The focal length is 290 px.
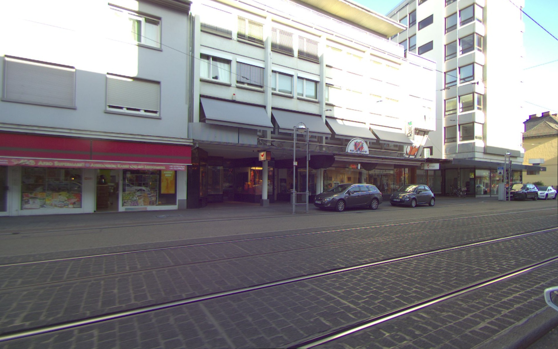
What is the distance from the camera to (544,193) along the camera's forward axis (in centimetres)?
3108

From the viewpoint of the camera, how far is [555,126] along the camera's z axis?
4844 cm

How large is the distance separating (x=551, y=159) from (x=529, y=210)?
42238 millimetres

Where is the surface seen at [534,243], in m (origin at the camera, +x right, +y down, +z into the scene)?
(6.06, 1.54, 6.84)

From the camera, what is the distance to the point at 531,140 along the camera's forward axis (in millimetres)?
46583

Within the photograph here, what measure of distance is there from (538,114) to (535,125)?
51.3ft

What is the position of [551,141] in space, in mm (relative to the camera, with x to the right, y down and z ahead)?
(42382, -5263, 44813)

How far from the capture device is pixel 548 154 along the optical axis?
148 feet

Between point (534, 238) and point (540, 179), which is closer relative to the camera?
point (534, 238)

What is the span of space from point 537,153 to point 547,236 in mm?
51437

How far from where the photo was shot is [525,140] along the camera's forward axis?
155 feet

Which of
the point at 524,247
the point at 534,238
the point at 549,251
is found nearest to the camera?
the point at 549,251

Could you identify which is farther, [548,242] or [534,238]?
[534,238]

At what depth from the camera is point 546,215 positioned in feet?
41.3

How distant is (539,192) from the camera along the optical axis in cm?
3042

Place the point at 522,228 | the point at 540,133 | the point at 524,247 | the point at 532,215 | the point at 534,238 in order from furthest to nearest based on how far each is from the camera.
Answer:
the point at 540,133 > the point at 532,215 > the point at 522,228 > the point at 534,238 > the point at 524,247

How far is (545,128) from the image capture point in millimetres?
45835

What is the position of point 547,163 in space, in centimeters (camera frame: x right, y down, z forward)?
(4210, -207, 4514)

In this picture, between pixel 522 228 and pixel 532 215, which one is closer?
pixel 522 228

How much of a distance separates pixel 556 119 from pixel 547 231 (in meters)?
69.9

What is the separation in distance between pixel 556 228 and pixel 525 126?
6565 centimetres

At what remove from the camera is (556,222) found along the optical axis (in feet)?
34.0

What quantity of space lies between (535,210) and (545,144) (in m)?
42.2
